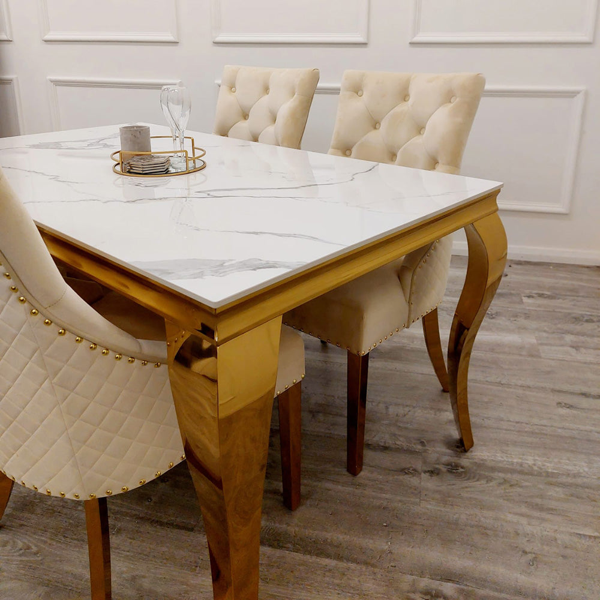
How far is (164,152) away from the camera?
1468 millimetres

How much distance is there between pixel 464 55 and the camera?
2848 mm

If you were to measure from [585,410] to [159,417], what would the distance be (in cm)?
140

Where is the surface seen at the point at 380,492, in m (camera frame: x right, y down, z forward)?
(0.20, 0.49, 1.50)

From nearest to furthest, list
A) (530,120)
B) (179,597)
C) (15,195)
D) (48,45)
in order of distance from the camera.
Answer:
(15,195) → (179,597) → (530,120) → (48,45)

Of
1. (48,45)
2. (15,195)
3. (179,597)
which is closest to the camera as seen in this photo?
(15,195)

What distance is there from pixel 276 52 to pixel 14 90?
5.97 ft

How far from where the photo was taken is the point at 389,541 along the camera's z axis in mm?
1347

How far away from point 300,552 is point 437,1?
257 cm

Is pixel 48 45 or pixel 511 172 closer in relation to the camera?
pixel 511 172

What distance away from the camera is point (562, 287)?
2.74m

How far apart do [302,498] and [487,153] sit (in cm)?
216

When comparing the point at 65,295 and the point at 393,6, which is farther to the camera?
the point at 393,6

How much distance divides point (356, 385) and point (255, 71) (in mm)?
1331

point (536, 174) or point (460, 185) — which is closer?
point (460, 185)

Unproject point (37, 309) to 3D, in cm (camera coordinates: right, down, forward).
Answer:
(-37, 1, 82)

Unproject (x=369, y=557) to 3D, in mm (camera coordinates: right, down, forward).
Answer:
(154, 572, 1304)

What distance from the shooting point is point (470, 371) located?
2.05m

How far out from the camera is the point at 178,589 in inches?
48.4

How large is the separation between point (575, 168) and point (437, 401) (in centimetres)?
165

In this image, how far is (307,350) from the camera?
2207 mm

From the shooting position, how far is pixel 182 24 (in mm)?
3256

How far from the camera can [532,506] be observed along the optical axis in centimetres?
145
